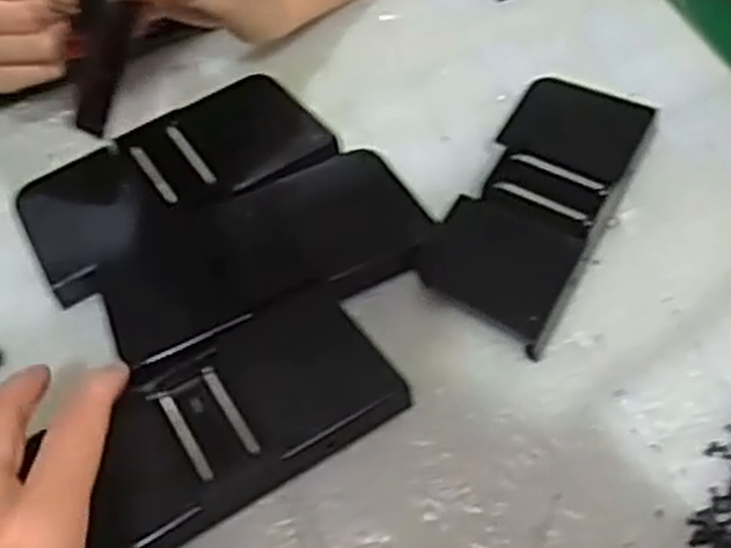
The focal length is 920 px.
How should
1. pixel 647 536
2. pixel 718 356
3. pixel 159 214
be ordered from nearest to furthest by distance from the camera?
pixel 647 536
pixel 718 356
pixel 159 214

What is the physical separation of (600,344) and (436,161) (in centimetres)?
14.1

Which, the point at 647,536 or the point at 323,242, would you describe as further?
the point at 323,242

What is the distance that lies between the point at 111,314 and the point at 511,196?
0.204m

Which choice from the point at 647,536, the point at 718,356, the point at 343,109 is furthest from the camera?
the point at 343,109

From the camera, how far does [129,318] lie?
45.0 centimetres

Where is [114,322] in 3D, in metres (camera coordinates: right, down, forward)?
(-0.119, 0.023, 0.450)

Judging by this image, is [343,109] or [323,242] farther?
[343,109]

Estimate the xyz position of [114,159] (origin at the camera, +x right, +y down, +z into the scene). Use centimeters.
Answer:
(-13.3, -6.1, 50.1)

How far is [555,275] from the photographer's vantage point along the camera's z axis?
1.452 ft

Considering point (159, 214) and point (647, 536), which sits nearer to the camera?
point (647, 536)

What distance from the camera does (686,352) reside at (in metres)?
0.431

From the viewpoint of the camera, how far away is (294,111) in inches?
20.43

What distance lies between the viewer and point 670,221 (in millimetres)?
474

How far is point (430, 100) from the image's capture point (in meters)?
0.539

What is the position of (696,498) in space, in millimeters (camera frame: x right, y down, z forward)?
(143, 97, 388)

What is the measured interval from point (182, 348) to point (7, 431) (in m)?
0.113

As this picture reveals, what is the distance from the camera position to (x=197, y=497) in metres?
0.388

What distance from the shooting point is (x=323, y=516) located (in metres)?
0.402

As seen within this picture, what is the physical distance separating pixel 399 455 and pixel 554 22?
299 mm

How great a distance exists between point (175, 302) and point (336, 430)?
0.342ft

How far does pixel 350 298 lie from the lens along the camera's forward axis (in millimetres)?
444

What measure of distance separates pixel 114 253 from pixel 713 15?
38.4cm
